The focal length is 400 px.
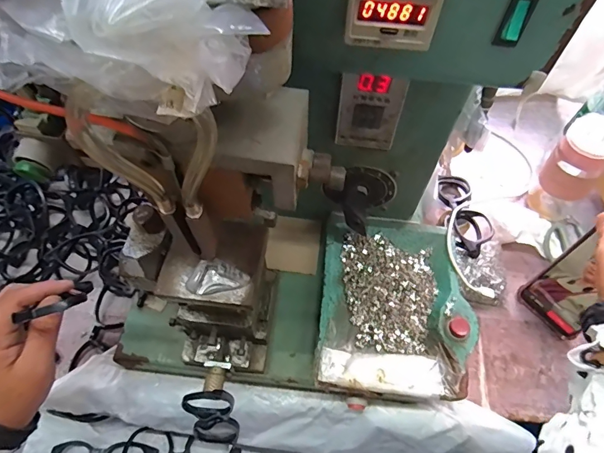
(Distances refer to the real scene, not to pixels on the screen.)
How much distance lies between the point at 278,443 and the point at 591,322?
1.147 ft

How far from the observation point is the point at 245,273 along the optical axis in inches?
12.44

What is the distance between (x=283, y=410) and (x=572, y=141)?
44.9cm

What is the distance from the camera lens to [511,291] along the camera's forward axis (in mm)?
503

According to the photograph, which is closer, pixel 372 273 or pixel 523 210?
pixel 372 273

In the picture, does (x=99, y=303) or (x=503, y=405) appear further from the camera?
(x=99, y=303)

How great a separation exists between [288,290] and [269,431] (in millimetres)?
160

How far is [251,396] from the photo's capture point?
44.3cm

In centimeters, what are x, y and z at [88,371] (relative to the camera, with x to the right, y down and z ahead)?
(-22.7, 15.4, 43.8)

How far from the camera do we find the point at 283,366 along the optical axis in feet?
1.387

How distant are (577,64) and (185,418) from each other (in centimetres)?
72.9

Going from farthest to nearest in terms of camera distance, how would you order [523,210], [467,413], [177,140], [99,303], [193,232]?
[523,210] > [99,303] > [467,413] > [193,232] > [177,140]

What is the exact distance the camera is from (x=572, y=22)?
20.2 cm

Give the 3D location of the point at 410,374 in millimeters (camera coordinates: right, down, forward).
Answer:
(108, 146, 392)

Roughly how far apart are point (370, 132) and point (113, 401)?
38.8 cm

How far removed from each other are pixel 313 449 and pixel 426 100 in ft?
1.329

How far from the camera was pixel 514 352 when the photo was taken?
46.8 centimetres

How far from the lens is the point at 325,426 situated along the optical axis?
0.454 meters

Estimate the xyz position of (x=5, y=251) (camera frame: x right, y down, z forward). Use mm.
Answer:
(-366, 31, 514)

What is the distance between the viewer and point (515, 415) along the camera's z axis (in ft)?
1.440

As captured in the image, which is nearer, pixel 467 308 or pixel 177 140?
pixel 177 140

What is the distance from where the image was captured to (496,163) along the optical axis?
0.604 m

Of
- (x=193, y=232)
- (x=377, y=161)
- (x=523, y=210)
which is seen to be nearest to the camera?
(x=193, y=232)
